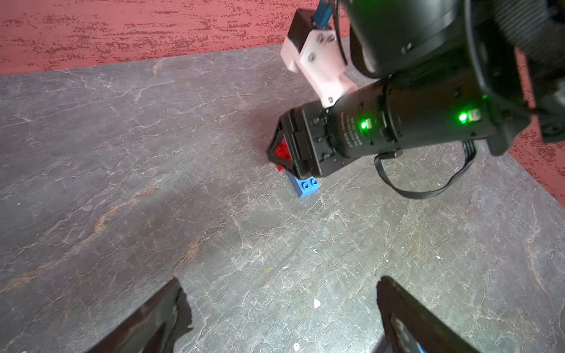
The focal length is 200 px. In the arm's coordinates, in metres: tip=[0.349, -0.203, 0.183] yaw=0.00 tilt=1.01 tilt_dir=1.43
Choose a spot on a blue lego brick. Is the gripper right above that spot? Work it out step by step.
Blue lego brick: pixel (307, 186)
Going straight down, the gripper lands at: (251, 294)
Gap right in the picture ≈ 0.073 m
Gap up in the picture ≈ 0.131 m
Picture right, in the arm's axes = (cos(yaw), sin(yaw)) = (cos(0.00), sin(0.00)) = (1.000, 0.000)
Picture up, in the arm's axes = (-sin(yaw), cos(yaw)) = (0.000, 1.000)
Move = gap right × picture right + gap up × picture up = 0.073 × (1.000, 0.000) + 0.131 × (0.000, 1.000) = (0.073, 0.131) m
Goal = tip + move = (0.349, -0.203) + (0.073, 0.131) = (0.422, -0.072) m
Distance to move = √(0.073² + 0.131²) = 0.150 m
Lined up (within 0.02 m)? 0.150 ≥ 0.02, so no
